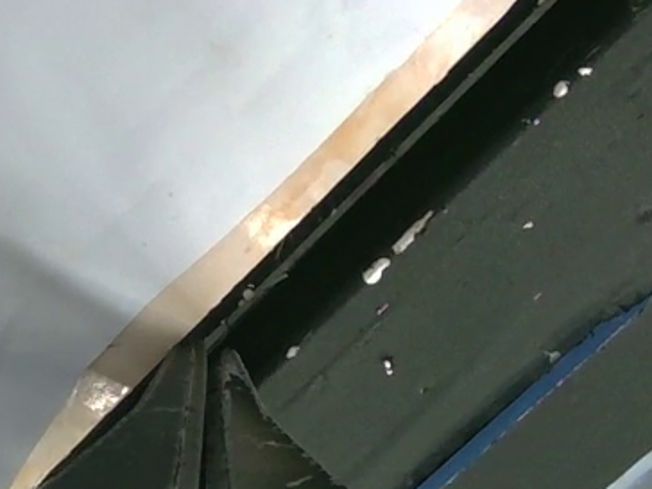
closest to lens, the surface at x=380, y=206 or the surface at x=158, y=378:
the surface at x=158, y=378
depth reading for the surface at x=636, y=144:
160 millimetres
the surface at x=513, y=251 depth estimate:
161 millimetres
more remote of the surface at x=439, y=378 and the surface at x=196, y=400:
the surface at x=439, y=378
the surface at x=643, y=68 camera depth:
151 millimetres
